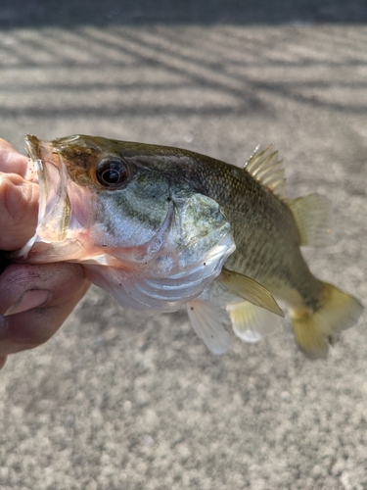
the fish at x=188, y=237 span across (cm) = 5
